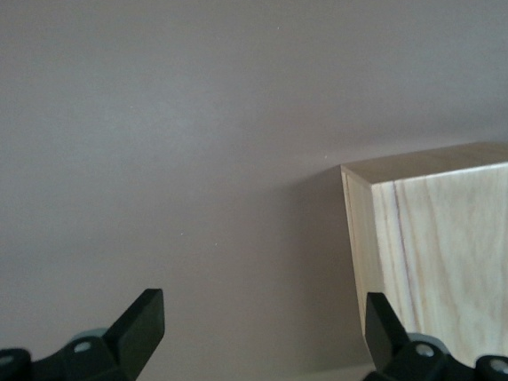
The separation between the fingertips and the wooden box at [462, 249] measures 354 mm.
